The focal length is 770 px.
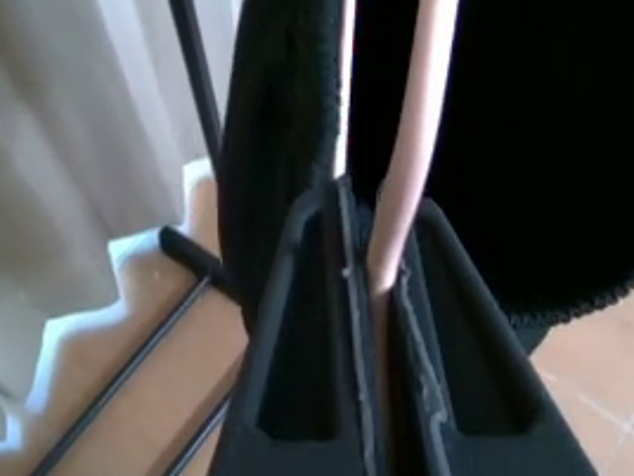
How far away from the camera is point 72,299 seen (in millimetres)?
1240

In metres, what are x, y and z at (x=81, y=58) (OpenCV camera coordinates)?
(-0.295, -0.225, 0.954)

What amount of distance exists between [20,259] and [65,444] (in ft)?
1.03

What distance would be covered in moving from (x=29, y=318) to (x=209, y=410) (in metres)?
0.32

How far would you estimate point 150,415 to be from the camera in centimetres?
122.5

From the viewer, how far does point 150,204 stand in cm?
128.3

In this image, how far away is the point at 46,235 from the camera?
106.2 cm

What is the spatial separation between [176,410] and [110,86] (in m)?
0.53

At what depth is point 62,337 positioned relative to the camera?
1294mm

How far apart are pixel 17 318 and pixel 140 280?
0.24 metres

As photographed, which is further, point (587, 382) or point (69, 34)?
point (587, 382)

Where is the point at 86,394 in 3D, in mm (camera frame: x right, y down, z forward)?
(-379, 256, 1250)

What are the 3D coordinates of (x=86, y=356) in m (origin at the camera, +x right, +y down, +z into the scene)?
(-0.388, 0.199, 1.282)

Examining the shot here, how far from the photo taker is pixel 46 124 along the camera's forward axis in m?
1.03

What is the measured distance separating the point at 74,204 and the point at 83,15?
33.3 cm

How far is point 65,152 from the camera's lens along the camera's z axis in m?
1.10

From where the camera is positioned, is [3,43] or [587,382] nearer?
[3,43]

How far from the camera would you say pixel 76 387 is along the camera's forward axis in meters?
1.25

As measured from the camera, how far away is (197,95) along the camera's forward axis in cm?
82.2

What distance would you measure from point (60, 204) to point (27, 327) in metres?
0.24
